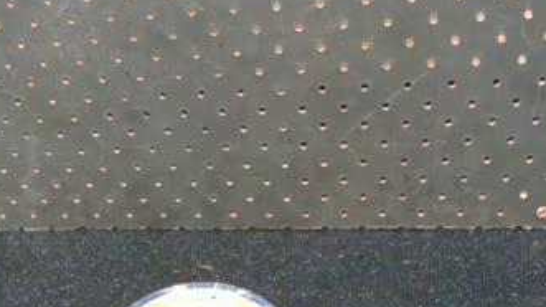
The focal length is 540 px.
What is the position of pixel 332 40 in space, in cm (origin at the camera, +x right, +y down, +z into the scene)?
(3.5, -6.8, 33.2)

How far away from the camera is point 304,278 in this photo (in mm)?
340

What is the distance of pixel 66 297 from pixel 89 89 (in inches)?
5.40

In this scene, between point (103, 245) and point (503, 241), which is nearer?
point (503, 241)

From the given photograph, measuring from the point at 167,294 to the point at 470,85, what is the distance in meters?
0.22

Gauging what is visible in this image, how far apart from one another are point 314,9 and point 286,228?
0.503 ft

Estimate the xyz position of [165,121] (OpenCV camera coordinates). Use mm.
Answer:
(-72, -21, 361)

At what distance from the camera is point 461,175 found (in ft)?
1.19

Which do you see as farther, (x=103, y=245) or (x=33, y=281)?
(x=103, y=245)

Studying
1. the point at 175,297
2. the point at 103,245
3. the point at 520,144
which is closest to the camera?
the point at 175,297

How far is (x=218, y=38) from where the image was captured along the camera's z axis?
0.34 m

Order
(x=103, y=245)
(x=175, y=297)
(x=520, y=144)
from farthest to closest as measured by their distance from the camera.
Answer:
(x=103, y=245)
(x=520, y=144)
(x=175, y=297)

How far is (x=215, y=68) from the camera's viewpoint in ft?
1.13

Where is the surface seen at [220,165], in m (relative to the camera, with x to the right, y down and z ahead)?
(-0.037, 0.009, 0.372)

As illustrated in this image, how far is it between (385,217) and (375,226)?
0.033 ft

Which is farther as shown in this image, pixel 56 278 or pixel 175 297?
pixel 56 278

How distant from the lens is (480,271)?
1.106ft

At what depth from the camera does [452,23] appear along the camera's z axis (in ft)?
1.06

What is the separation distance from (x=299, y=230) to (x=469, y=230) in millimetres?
115

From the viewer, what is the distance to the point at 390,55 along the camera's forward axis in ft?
1.09

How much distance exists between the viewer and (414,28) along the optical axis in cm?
32.7

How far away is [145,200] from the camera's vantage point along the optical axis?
15.25 inches

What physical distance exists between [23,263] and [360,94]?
25.9cm
